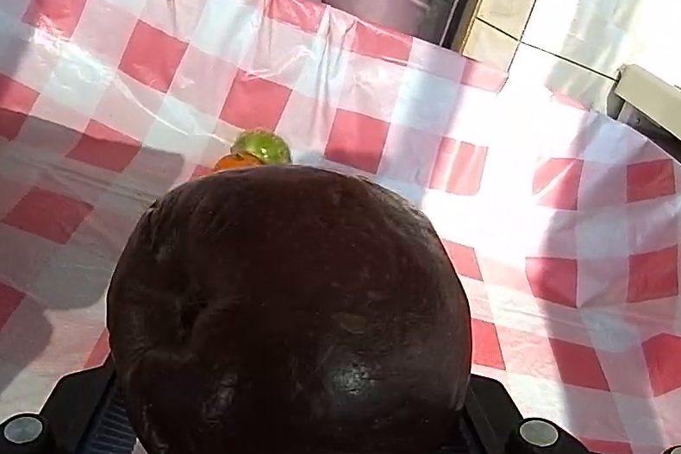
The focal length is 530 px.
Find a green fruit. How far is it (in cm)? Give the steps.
Position in the image: (259, 142)
Edge pixels: (239, 137), (291, 156)
Size in the image = √((291 - 239)² + (156 - 137)²) = 55 px
Actual size ≈ 4.9 cm
Distance = focal length × actual size / size in the image = 530 × 4.9 / 55 = 47.2 cm
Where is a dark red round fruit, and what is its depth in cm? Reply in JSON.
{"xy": [293, 330], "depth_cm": 6.8}
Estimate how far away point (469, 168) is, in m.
0.52
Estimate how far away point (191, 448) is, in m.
0.07
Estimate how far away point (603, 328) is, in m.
0.43
